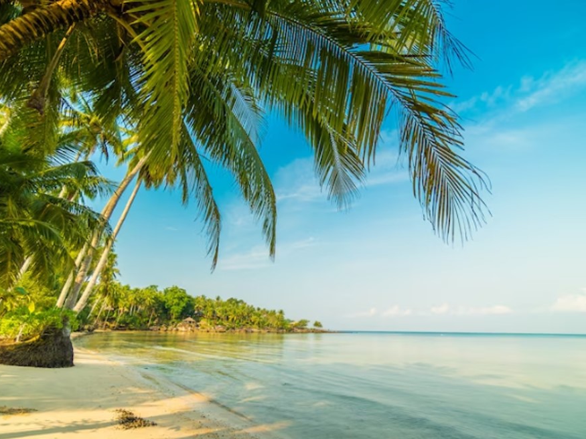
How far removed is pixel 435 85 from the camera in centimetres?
260

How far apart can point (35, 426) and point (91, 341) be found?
25784 mm

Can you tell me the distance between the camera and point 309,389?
34.6ft

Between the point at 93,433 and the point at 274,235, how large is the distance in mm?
3324

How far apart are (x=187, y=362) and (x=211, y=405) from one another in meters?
8.78

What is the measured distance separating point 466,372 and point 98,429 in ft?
56.3

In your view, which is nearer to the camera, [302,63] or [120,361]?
[302,63]

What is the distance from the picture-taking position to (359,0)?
243cm

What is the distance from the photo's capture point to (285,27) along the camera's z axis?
3070mm

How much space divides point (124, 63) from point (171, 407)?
573 centimetres

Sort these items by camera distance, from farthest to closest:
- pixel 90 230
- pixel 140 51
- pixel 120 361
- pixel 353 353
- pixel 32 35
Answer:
pixel 353 353
pixel 120 361
pixel 90 230
pixel 140 51
pixel 32 35

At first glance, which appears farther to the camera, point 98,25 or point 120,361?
point 120,361

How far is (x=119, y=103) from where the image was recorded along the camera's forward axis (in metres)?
4.71

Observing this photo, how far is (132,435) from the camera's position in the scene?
4390 millimetres

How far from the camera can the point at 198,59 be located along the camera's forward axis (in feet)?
12.3

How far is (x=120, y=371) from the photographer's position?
10.2 metres

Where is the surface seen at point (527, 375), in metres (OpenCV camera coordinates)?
(10.77, 7.19, 17.06)

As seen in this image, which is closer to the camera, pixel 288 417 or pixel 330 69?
pixel 330 69

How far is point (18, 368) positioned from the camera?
8654 mm

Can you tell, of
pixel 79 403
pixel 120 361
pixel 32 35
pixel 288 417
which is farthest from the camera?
pixel 120 361

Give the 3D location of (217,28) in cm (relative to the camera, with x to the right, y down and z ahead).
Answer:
(-70, -177, 332)

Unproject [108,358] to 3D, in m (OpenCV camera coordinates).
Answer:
(-7.25, 5.46, 13.98)

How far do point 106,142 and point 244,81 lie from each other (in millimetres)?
8832
